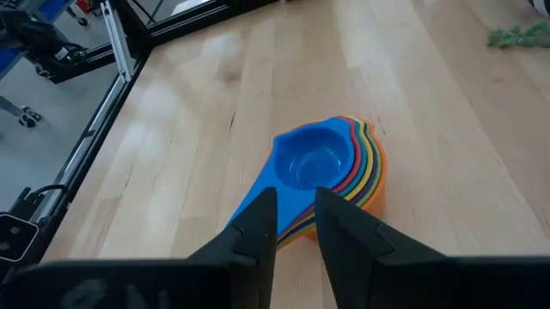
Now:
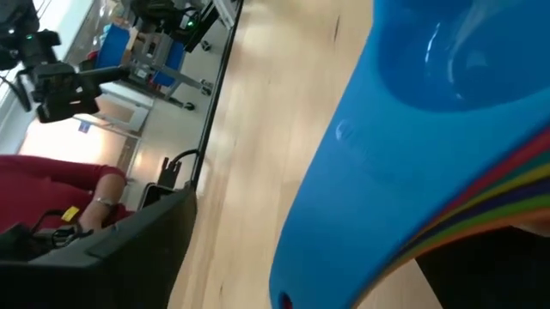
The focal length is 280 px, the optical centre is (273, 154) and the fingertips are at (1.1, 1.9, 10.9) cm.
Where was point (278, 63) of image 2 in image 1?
[179, 130]
